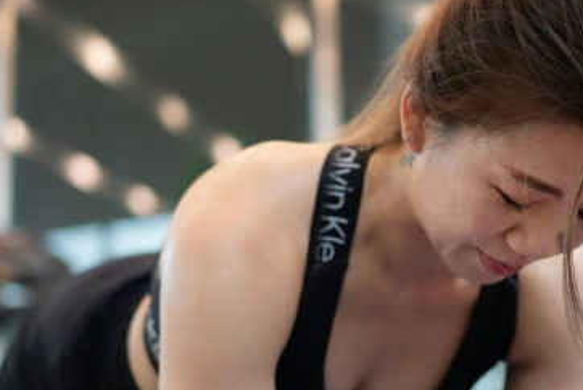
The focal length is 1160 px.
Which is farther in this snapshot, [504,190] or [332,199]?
[332,199]

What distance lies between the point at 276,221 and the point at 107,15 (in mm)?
4920

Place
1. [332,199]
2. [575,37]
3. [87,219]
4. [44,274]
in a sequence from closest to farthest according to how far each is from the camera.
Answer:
[575,37] < [332,199] < [44,274] < [87,219]

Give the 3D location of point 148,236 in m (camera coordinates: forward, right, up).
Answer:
(5.59, -0.69, -0.20)

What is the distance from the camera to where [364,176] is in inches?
49.9

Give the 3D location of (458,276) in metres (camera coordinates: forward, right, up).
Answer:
(1.26, 0.18, -0.09)

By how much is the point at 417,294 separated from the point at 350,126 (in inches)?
9.2

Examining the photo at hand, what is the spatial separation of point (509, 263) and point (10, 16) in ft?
16.5

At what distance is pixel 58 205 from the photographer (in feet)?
18.3

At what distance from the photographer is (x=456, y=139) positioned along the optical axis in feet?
3.57

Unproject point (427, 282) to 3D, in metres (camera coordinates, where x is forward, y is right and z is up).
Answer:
(1.31, 0.15, -0.10)

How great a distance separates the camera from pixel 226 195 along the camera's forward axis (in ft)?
3.89

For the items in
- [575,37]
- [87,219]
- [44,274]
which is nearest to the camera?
[575,37]

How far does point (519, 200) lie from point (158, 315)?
506 mm

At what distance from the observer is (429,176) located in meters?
1.14

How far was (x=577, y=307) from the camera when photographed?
3.47 feet

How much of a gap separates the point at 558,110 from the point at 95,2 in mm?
5152

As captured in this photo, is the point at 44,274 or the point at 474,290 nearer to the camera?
the point at 474,290

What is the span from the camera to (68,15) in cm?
587

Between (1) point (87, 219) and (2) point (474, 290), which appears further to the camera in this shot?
(1) point (87, 219)

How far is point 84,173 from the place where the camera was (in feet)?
18.5

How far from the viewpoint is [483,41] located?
3.46ft

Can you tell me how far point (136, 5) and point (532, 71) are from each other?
5.11 metres
